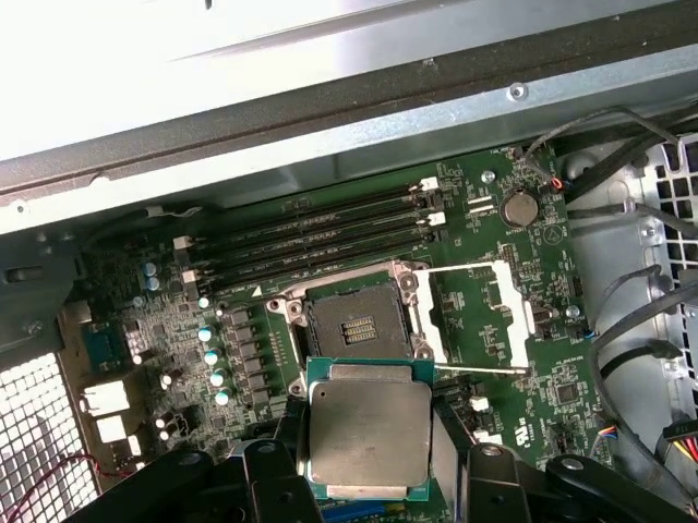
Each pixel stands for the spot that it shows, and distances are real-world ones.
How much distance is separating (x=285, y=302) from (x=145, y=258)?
0.301 feet

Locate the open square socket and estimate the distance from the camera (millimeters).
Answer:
[354, 320], 270 millimeters

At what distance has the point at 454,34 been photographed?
0.919ft

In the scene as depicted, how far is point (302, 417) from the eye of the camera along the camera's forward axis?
14.0cm

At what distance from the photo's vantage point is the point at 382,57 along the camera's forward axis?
281 mm

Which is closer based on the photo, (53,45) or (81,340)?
(81,340)

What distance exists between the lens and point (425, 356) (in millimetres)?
272

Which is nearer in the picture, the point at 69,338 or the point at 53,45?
the point at 69,338

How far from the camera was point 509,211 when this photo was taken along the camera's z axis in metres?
0.262

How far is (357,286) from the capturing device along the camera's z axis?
10.63 inches

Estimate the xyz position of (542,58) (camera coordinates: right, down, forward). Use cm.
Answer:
(5.2, -5.6, 11.4)

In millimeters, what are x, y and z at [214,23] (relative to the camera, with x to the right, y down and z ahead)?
(-86, -160, 278)

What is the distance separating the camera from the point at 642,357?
290mm

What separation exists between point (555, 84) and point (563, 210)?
0.568ft

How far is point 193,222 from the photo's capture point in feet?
0.872

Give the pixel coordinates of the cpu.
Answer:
(370, 437)

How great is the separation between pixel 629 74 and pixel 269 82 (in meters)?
0.221

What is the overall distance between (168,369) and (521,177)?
25.4 cm

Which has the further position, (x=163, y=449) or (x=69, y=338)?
(x=163, y=449)
